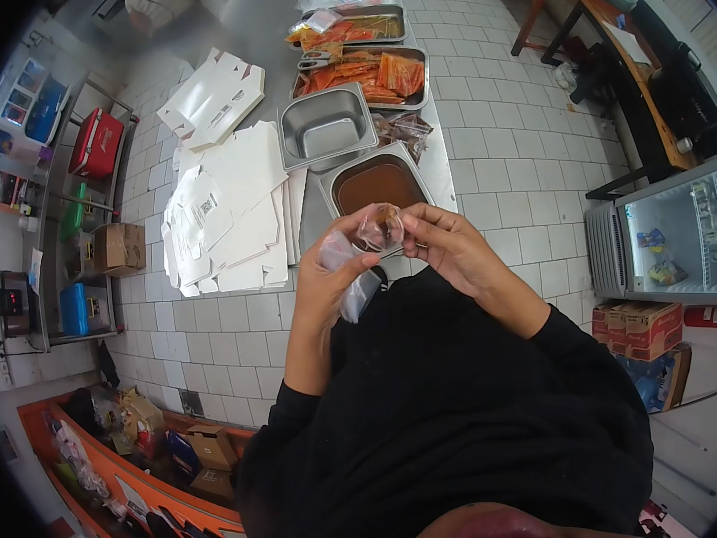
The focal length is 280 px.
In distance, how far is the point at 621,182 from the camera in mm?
1166

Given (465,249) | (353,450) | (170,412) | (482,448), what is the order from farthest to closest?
(170,412) > (465,249) > (353,450) > (482,448)

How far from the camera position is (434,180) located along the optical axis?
1.721 ft

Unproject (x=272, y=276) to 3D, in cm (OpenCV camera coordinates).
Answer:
(-17.2, 1.6, 53.4)

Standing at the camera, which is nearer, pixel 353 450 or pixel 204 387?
pixel 353 450

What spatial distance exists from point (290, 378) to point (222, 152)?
0.541m

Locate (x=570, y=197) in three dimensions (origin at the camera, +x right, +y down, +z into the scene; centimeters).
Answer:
(128.4, -43.2, 127.2)

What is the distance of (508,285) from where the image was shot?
10.56 inches

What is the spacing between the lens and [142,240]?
151.5 centimetres

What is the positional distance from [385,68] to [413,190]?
30.8 cm

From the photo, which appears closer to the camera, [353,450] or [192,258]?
[353,450]

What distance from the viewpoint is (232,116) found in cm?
56.6

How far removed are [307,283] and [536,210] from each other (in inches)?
58.57

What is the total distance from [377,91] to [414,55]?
0.585 feet

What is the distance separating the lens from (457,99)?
1.357 m

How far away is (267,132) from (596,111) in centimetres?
228.8

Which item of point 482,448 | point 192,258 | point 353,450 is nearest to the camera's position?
point 482,448

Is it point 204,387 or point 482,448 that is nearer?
point 482,448

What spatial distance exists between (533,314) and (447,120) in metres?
1.452

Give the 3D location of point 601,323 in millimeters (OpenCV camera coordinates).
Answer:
(1375, 327, 1091)

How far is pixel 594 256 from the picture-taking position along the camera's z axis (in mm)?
1157

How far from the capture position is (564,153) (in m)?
1.283

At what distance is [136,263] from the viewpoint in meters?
1.472
